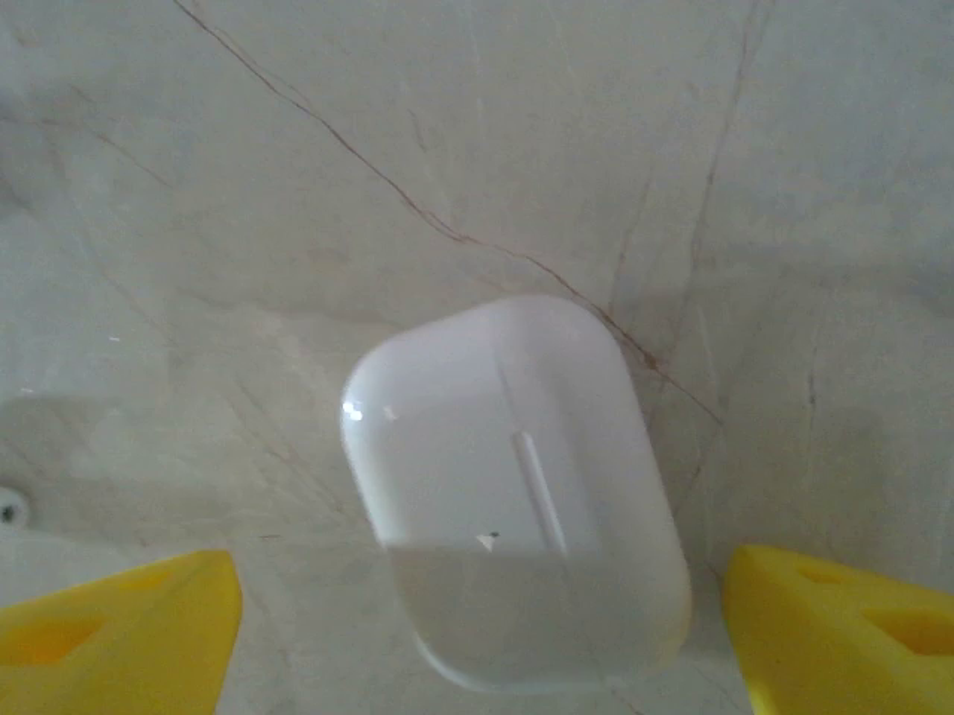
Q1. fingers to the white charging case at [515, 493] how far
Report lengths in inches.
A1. 0.9in

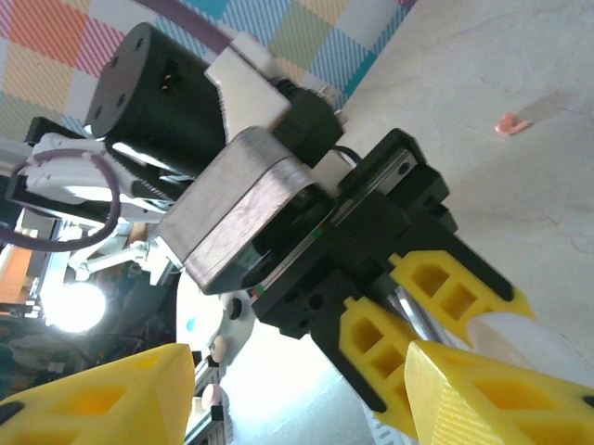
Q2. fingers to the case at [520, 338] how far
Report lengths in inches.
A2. 2.2in

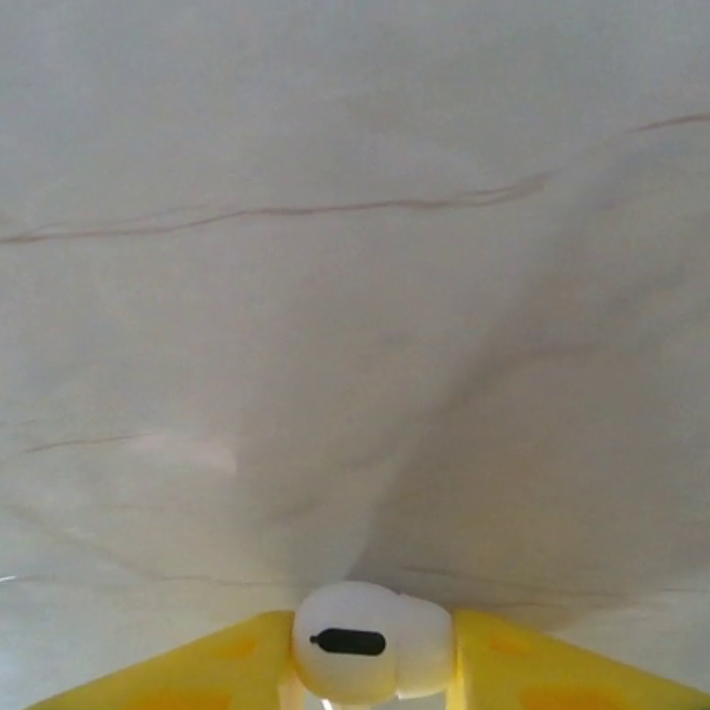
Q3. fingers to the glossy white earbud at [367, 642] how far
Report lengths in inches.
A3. 0.4in

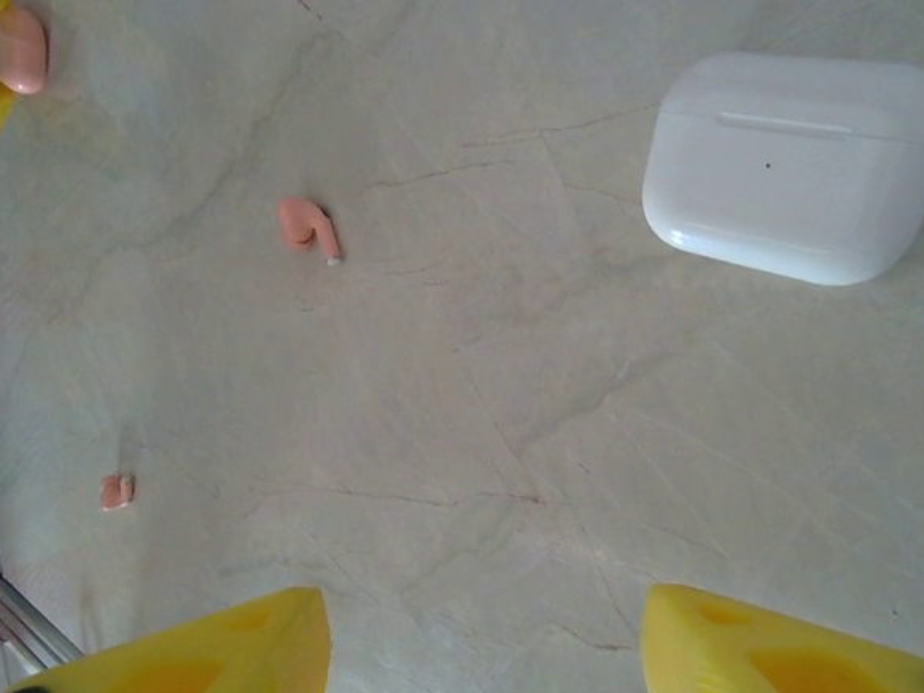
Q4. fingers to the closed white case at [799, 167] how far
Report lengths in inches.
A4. 4.3in

